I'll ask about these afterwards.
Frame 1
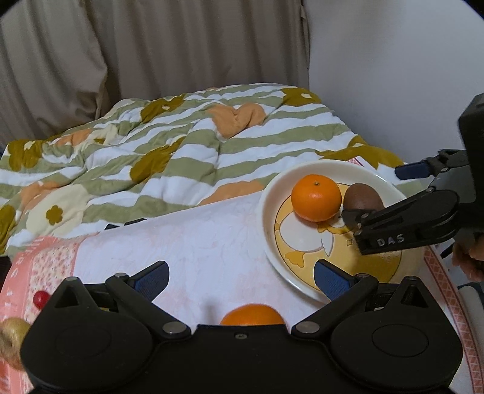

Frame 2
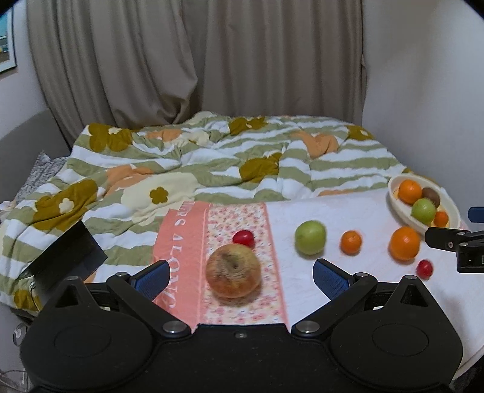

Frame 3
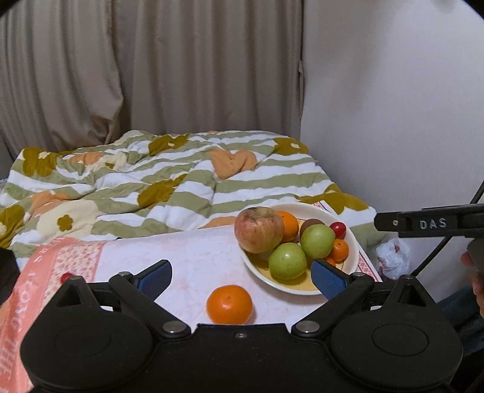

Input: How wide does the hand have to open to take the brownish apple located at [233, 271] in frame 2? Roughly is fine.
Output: 71 mm
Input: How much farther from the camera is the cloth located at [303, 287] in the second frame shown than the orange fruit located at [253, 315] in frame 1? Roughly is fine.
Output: 141 mm
